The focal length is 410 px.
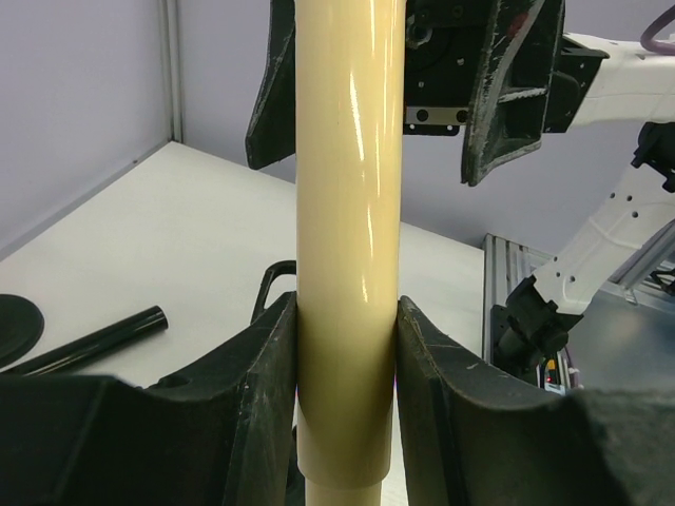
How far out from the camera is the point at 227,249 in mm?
688

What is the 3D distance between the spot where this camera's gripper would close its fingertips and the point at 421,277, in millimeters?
608

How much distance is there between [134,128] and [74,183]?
17.2 centimetres

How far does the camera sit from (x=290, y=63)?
0.552 ft

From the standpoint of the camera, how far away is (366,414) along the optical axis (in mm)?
124

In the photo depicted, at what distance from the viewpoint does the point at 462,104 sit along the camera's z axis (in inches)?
8.17

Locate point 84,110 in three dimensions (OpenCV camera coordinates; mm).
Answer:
(-427, -238, 675)

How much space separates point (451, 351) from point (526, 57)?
0.14 m

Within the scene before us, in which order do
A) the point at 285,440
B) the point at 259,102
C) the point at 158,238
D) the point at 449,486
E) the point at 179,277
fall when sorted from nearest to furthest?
the point at 449,486, the point at 285,440, the point at 259,102, the point at 179,277, the point at 158,238

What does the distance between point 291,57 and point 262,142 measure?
4.2 centimetres

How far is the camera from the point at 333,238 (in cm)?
11.7

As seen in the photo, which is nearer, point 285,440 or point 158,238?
point 285,440

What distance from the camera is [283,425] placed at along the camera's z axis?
4.32 inches

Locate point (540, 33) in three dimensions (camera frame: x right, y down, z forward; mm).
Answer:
(80, -89, 165)

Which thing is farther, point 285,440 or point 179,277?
point 179,277

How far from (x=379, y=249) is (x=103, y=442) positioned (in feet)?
0.30

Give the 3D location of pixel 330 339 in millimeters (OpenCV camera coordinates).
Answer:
(-4, 25, 120)

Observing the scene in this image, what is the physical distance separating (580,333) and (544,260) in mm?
190

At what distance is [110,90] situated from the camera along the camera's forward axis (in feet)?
2.34

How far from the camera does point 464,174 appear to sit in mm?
129

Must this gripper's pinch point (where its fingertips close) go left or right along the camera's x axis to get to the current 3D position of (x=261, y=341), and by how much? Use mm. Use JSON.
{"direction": "left", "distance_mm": 21}

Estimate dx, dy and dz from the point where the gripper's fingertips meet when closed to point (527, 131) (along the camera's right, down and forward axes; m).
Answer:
(0.080, -0.073, 0.030)

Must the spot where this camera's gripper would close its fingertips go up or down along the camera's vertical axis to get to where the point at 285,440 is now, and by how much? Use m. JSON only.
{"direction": "down", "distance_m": 0.033}

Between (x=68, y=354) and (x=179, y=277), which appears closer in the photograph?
(x=68, y=354)

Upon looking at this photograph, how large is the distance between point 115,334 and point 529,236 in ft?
2.55

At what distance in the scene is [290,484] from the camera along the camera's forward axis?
1.420 ft

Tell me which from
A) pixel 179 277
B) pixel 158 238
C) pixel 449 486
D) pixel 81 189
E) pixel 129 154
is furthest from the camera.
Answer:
pixel 129 154
